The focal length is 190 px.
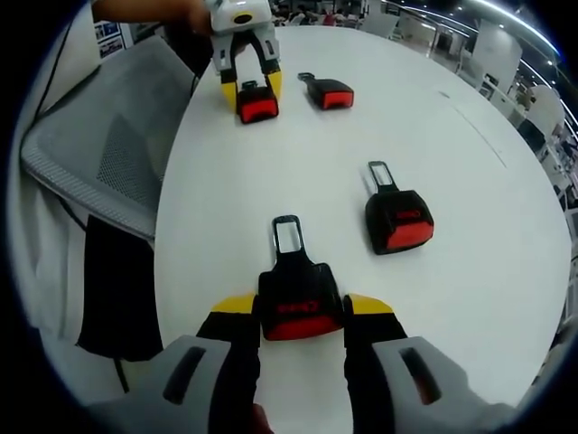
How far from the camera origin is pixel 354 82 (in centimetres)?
31.5

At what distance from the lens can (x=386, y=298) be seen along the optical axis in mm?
127

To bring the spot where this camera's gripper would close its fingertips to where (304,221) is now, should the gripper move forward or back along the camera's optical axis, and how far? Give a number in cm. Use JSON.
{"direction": "forward", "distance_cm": 3.5}

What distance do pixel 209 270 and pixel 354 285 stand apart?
11.4 cm

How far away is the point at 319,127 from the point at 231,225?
0.533 ft

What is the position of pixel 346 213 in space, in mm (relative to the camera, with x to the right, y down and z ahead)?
(46, -2, 164)

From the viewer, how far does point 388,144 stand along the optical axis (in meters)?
0.21

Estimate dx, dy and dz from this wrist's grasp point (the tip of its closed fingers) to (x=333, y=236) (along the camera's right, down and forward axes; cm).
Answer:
(2.8, -4.5, 2.8)

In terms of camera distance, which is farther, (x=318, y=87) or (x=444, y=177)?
(x=318, y=87)

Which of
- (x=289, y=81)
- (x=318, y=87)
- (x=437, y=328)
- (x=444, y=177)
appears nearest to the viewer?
(x=437, y=328)

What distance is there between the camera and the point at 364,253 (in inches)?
5.75

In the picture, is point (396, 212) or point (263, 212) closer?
point (396, 212)

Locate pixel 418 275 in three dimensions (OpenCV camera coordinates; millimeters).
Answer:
(108, 52, 135)

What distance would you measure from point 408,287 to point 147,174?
1.067 ft

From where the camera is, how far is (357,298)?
0.324ft

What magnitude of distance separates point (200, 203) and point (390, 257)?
0.18m

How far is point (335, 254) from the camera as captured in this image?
0.15 meters

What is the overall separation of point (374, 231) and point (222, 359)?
0.13 m

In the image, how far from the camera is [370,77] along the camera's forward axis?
34.1cm

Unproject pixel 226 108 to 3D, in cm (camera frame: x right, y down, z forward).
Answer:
(-10.9, -17.3, 26.0)

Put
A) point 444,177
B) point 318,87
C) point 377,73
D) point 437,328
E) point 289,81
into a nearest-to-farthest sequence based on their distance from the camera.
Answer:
point 437,328 < point 444,177 < point 318,87 < point 289,81 < point 377,73

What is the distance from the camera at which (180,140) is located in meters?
0.22

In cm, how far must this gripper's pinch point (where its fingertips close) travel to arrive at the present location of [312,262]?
3.1

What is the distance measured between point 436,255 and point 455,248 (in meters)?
0.03

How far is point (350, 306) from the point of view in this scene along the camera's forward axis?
0.09 metres

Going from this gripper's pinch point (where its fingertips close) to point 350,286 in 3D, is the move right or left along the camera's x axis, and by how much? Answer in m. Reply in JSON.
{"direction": "right", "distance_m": 0.039}

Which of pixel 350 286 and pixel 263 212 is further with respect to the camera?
pixel 263 212
